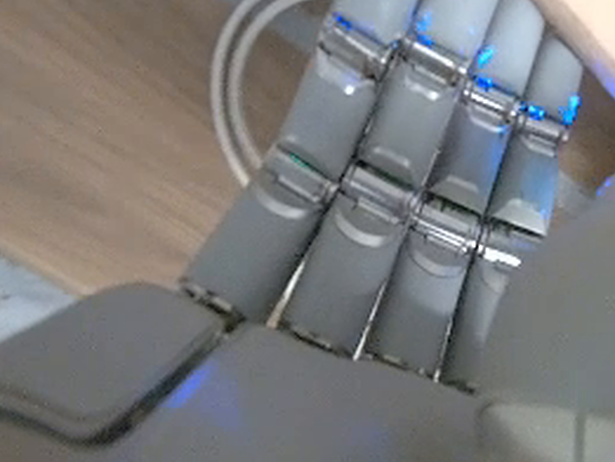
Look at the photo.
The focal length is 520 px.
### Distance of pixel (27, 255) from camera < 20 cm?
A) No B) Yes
A) No

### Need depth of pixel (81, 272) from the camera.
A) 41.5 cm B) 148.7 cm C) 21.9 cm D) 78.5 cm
A) 41.5 cm

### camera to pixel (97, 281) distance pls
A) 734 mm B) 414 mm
B) 414 mm

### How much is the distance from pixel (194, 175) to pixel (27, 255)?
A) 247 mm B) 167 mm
B) 167 mm

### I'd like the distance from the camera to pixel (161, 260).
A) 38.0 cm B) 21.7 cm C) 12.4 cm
A) 38.0 cm

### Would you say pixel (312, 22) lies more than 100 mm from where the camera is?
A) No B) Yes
B) Yes

